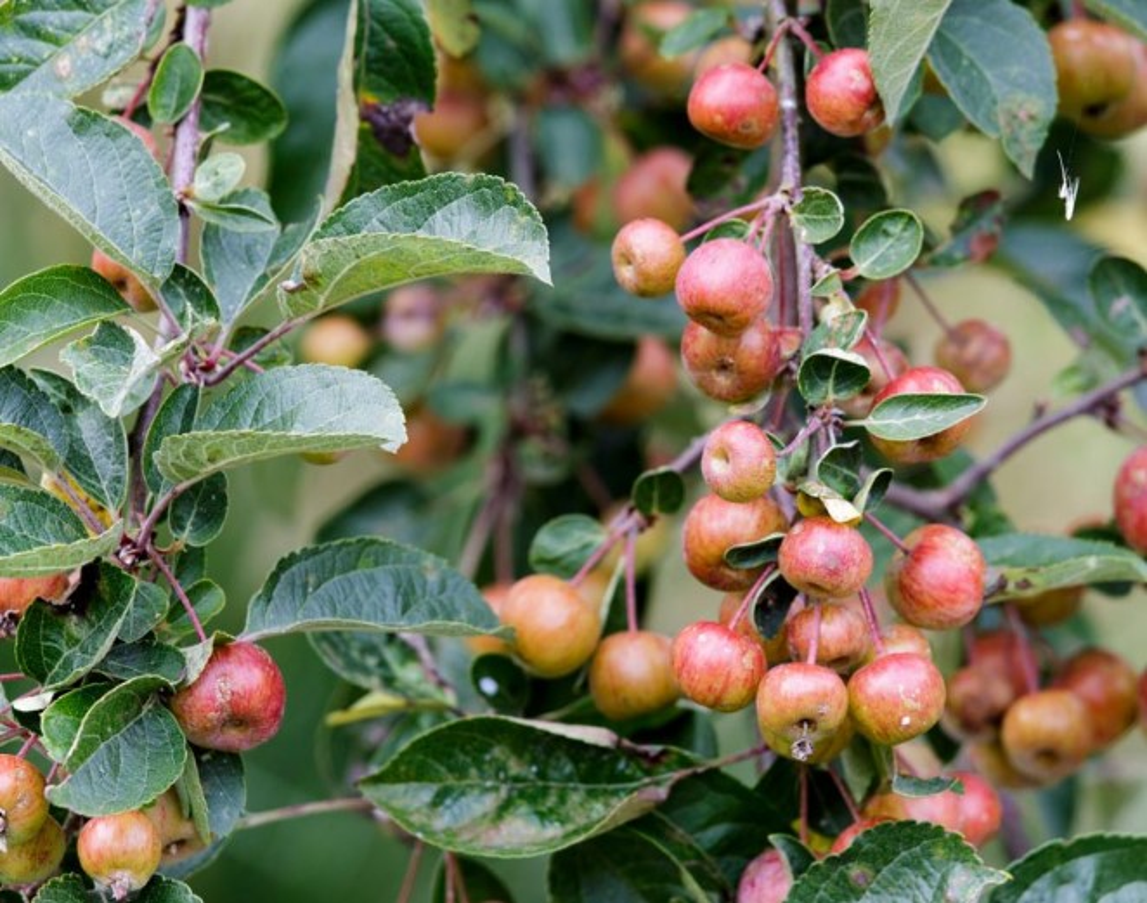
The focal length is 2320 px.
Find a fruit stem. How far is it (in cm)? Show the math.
Position in the image: (631, 579)
Edges: (631, 631), (633, 526)
Span in the image = sqrt((633 - 631)**2 + (631 - 526)**2) = 105 px
True span ~ 2.7 cm
Distance = focal length * true span / span in the image = 2320 * 2.7 / 105 = 59.7 cm
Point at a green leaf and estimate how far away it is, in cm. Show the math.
Position in the image: (517, 786)
Edges: (364, 792), (673, 779)
Span in the image = sqrt((673 - 364)**2 + (792 - 779)**2) = 309 px
True span ~ 7.5 cm
Distance = focal length * true span / span in the image = 2320 * 7.5 / 309 = 56.3 cm
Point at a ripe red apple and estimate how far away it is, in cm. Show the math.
Position in the image: (233, 699)
Edges: (191, 740), (274, 661)
Span in the image = sqrt((274 - 191)**2 + (740 - 661)**2) = 115 px
True span ~ 2.5 cm
Distance = focal length * true span / span in the image = 2320 * 2.5 / 115 = 50.4 cm
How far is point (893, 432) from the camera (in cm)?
50.5
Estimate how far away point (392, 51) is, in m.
0.614
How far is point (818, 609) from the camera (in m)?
0.508
